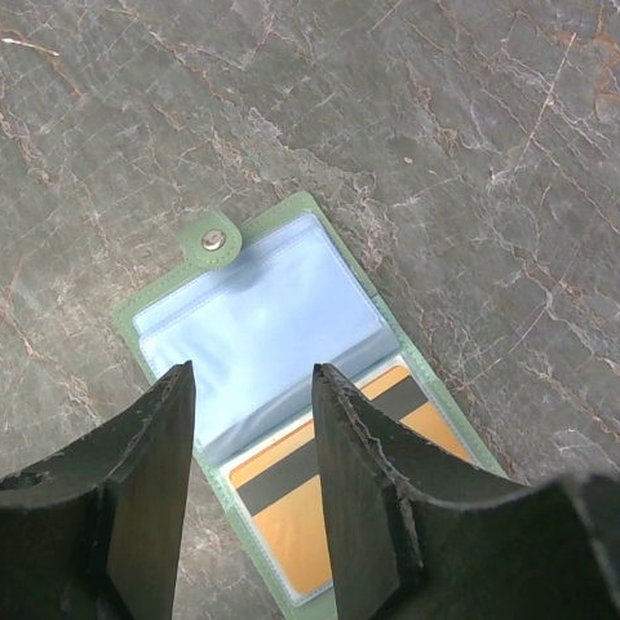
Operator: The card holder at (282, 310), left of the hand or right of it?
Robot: It's right for the card holder at (282, 310).
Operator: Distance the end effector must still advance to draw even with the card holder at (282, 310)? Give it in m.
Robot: The card holder at (282, 310): 0.069 m.
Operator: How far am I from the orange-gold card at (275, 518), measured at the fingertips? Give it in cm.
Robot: It's 9.9 cm.
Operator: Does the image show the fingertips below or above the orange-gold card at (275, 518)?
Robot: The fingertips appear above the orange-gold card at (275, 518) in the image.
